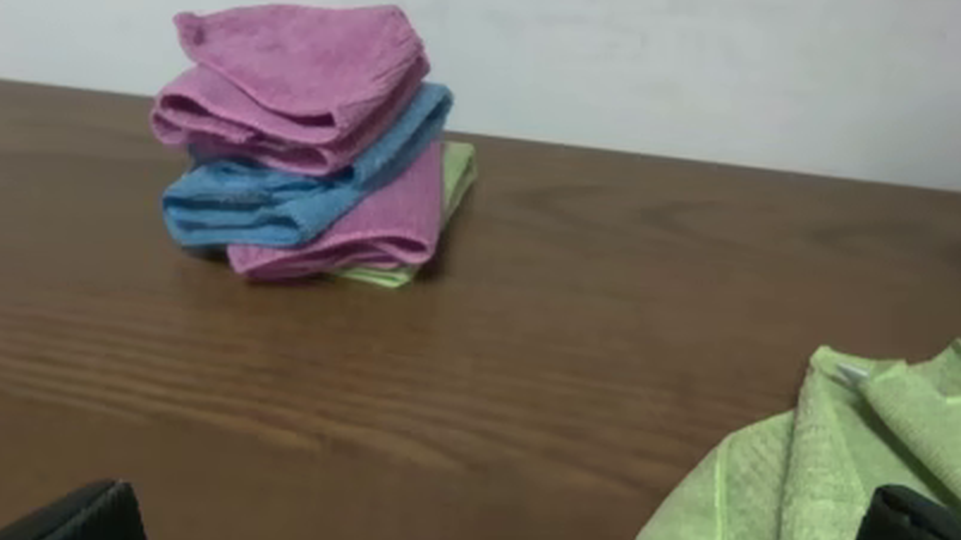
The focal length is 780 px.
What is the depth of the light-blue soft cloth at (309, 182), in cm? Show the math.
True span ≈ 15.7 cm
Opposite edges: (171, 231), (431, 140)
Span in pixels = √((431 - 171)² + (231 - 140)²) = 275 px
Depth = focal length · true span / span in pixels = 780 · 15.7 / 275 = 44.5 cm
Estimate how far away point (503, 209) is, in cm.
52.6
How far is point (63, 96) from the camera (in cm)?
64.9
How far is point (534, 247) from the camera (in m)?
0.485
